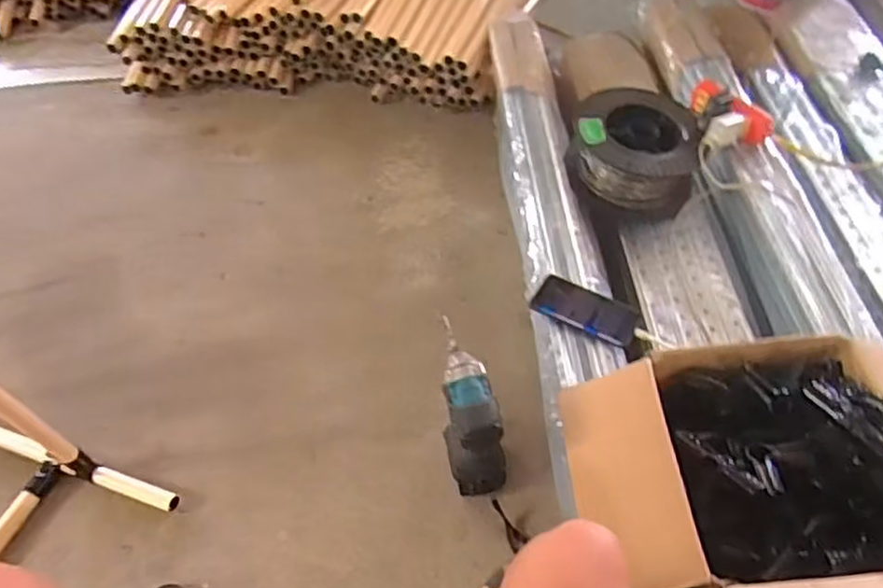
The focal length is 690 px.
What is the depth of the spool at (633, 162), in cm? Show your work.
Edge pixels: (565, 154), (698, 154)
Actual span parallel to the image plane ≈ 24.2 cm
Apparent span = 698 - 565 = 133 px
Depth = focal length × actual span / apparent span = 690 × 24.2 / 133 = 125.5 cm
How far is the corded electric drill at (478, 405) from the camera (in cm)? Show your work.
Edge pixels: (446, 316), (463, 497)
Actual span parallel to the image plane ≈ 25.9 cm
Apparent span = √((463 - 446)² + (497 - 316)²) = 182 px
Depth = focal length × actual span / apparent span = 690 × 25.9 / 182 = 98.2 cm
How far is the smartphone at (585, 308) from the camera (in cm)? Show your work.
Edge pixels: (533, 294), (637, 338)
Actual span parallel to the image plane ≈ 17.2 cm
Apparent span = √((637 - 533)² + (338 - 294)²) = 113 px
Depth = focal length × actual span / apparent span = 690 × 17.2 / 113 = 105.0 cm
